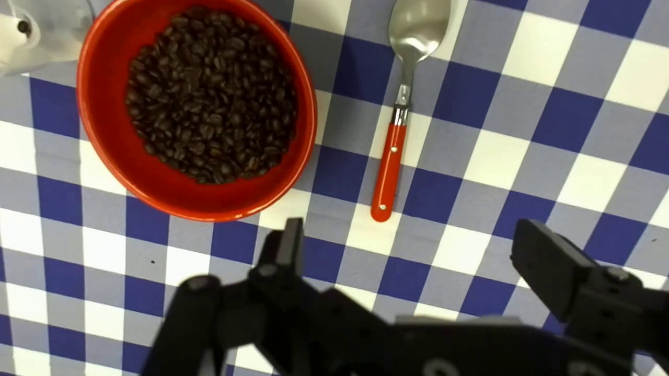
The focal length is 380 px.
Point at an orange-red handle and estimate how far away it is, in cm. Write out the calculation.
Position in the image: (391, 158)
Edge pixels: (379, 221), (399, 125)
Size in pixels = sqrt((399 - 379)^2 + (221 - 125)^2) = 98 px
True size ≈ 8.3 cm
Distance = focal length * true size / size in pixels = 380 * 8.3 / 98 = 32.2 cm
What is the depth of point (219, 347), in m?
0.10
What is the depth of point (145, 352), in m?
0.42
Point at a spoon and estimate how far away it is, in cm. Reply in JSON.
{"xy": [419, 19], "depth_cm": 27.2}
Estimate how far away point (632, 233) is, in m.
0.33
